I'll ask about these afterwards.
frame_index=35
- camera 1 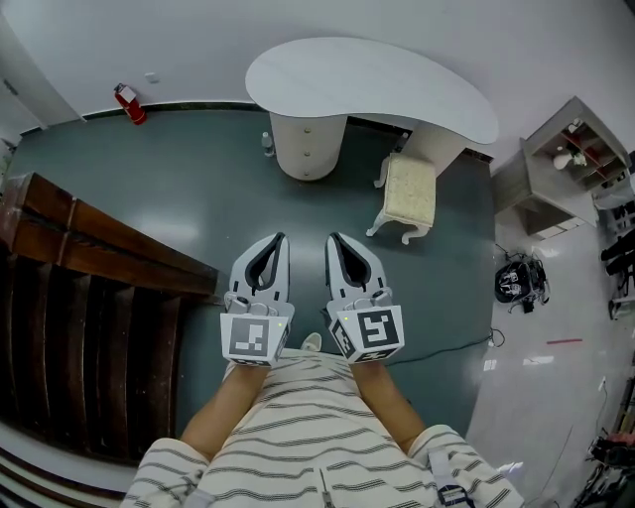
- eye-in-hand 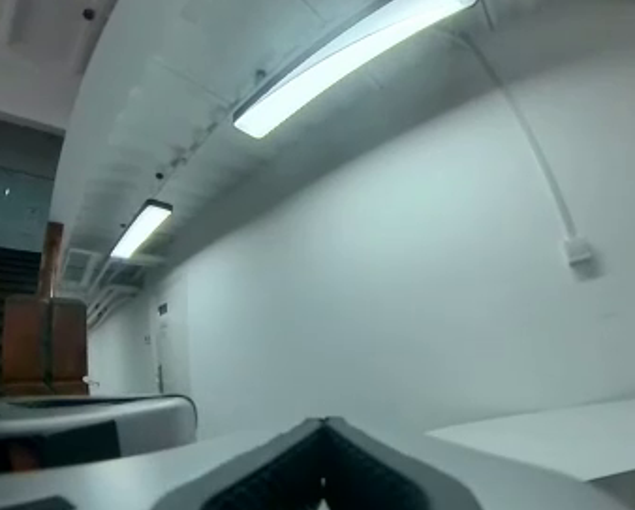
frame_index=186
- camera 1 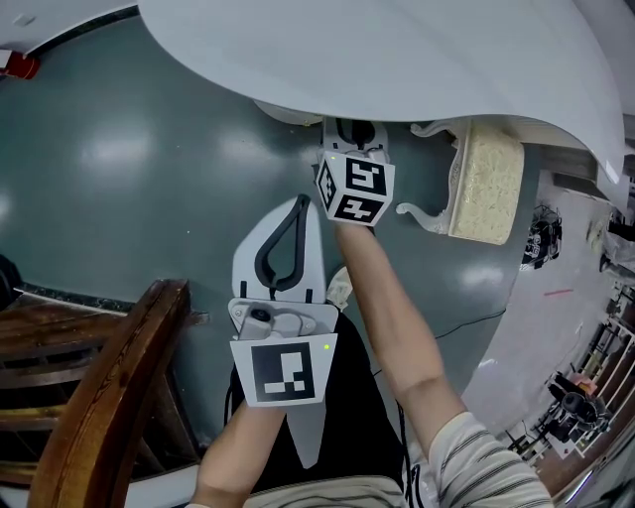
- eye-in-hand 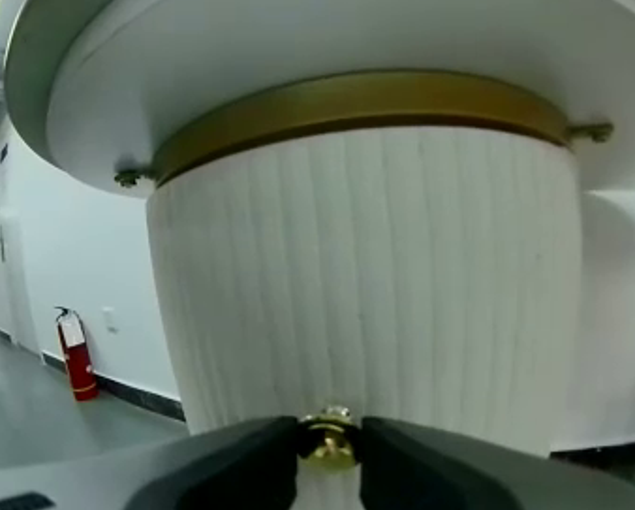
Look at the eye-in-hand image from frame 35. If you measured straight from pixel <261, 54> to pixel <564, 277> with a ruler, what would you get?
1.69 m

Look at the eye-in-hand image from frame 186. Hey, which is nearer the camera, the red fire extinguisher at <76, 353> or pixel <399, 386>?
pixel <399, 386>

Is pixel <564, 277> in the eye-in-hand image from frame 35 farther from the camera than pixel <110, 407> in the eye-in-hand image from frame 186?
nope

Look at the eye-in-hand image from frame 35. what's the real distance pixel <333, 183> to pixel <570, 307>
1.34 m

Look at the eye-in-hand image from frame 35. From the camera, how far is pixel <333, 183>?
1.67 m

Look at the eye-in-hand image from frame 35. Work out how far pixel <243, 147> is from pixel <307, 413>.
1.80 m

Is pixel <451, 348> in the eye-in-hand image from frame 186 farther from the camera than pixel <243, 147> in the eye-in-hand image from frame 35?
nope

